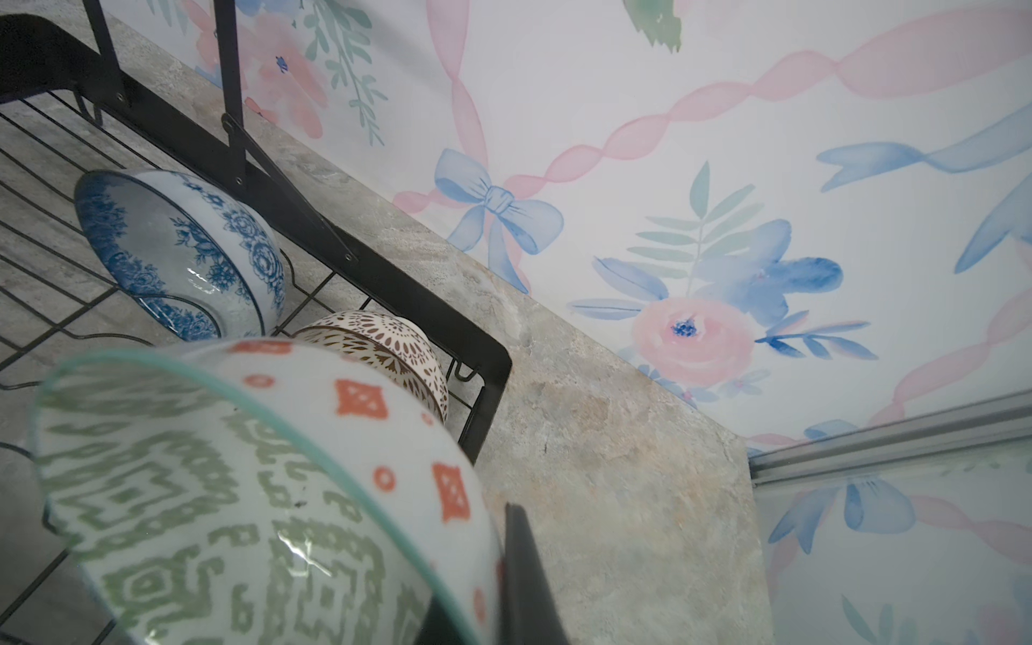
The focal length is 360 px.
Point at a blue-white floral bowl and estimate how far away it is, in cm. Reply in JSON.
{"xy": [184, 245], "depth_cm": 24.9}
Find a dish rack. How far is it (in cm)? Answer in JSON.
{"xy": [80, 117], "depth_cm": 29.1}
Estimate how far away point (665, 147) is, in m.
0.299
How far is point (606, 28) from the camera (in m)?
0.261
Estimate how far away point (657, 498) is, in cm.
38.9
